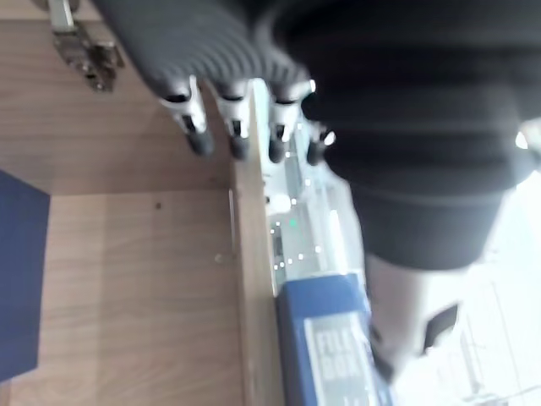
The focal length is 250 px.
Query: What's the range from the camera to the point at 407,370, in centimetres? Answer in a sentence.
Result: The estimated depth of the point at 407,370 from the camera is 8.2 centimetres.
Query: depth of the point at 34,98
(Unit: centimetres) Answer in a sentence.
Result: The point at 34,98 appears at a camera distance of 22.5 centimetres.
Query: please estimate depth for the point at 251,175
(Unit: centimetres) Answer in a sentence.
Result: Seen from the camera, the point at 251,175 lies at a depth of 14.8 centimetres.
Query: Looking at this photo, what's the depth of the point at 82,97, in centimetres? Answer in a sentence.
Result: The point at 82,97 has a depth from the camera of 21.7 centimetres.
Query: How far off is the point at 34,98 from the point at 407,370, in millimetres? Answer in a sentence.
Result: The direct distance between the point at 407,370 and the point at 34,98 works out to 330 millimetres.
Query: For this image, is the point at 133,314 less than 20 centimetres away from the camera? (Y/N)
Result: N
